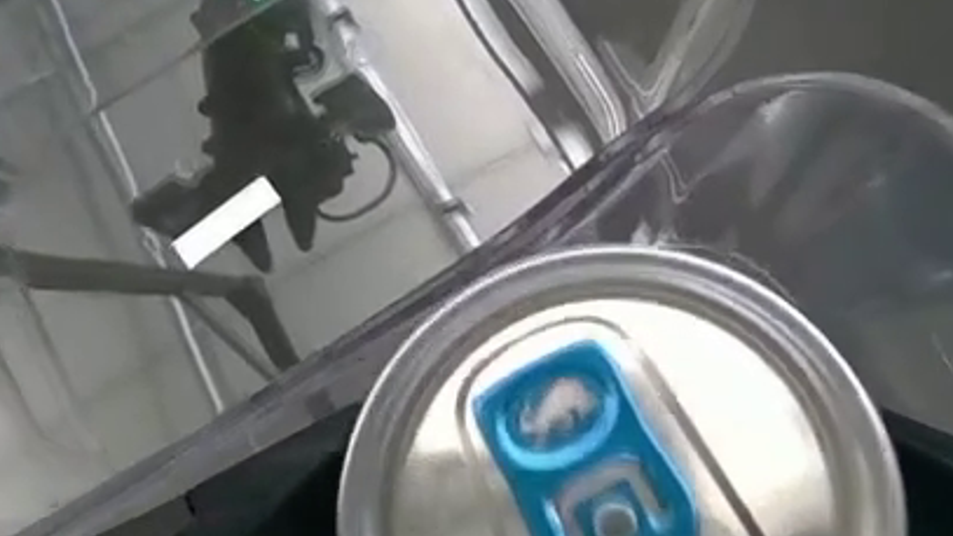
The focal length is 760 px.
- In this image, is the can at pixel (612,485) less than 0.68 inches from the tips of the fingers?
- No.
